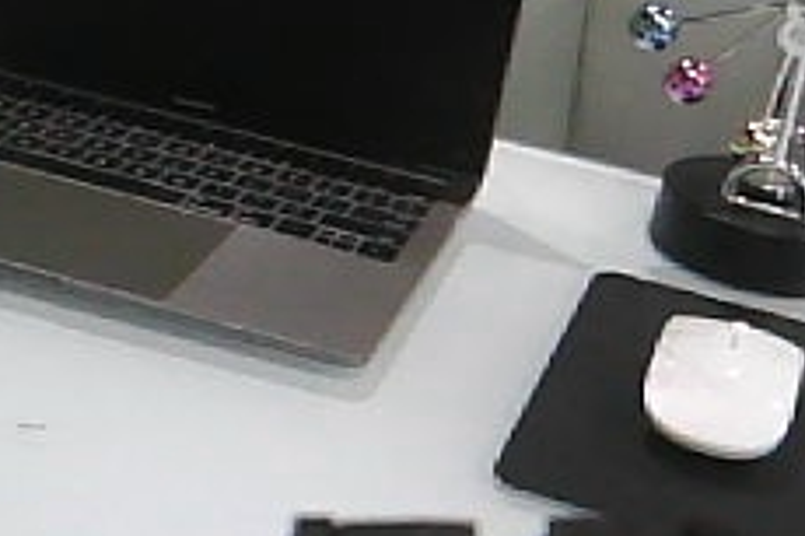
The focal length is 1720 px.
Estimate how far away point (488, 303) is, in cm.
74.8
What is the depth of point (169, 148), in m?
0.81
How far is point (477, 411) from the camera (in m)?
0.66
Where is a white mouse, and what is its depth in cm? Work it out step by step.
Pixel: (722, 376)
Edges: (648, 362), (794, 411)
Span in pixels = √((794 − 648)² + (411 − 362)²) = 154 px
Physical span ≈ 5.8 cm
Distance from the camera = focal length × physical span / span in pixels = 1720 × 5.8 / 154 = 64.8 cm
